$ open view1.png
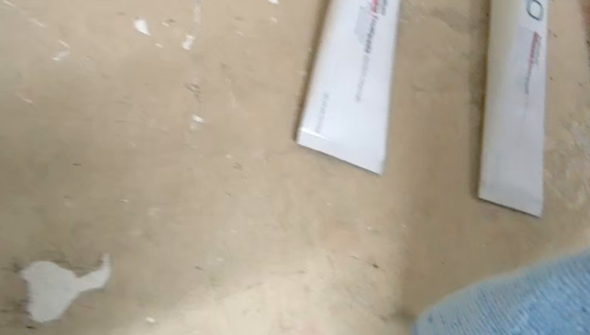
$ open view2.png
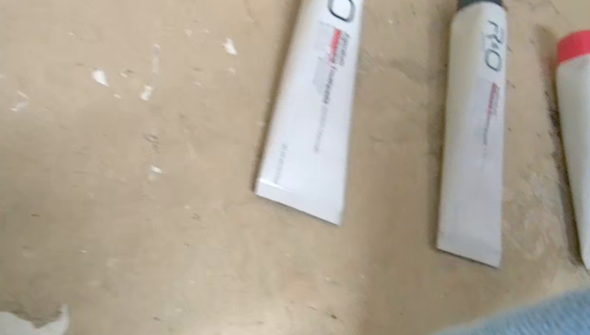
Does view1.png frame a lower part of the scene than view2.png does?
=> Yes
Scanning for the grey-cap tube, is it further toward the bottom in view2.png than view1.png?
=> Yes
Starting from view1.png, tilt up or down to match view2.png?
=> Up
